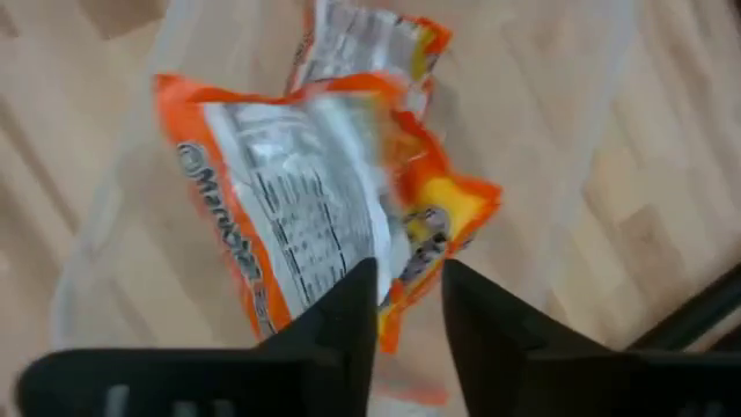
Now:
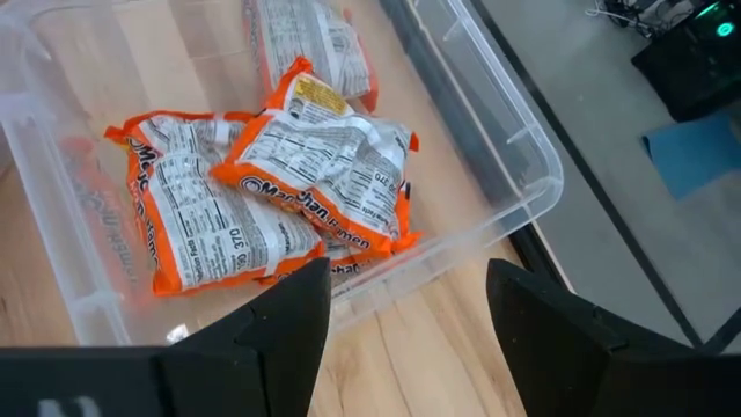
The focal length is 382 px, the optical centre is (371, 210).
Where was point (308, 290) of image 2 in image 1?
on the gripper
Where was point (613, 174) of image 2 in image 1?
out of view
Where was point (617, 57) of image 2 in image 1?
out of view
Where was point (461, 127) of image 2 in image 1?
out of view
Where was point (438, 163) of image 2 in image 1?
out of view
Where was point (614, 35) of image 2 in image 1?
out of view
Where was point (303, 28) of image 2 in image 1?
out of view
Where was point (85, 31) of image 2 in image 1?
out of view
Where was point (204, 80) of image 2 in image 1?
out of view
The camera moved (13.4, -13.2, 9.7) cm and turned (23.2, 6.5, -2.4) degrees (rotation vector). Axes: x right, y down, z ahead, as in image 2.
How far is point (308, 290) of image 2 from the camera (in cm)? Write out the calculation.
Same point in image 1: it moves with the camera, so can't triangulate
Estimated depth ≈ 8.4 cm
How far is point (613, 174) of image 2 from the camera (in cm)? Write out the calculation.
Same point in image 1: out of view, so can't triangulate
Estimated depth ≈ 194.0 cm
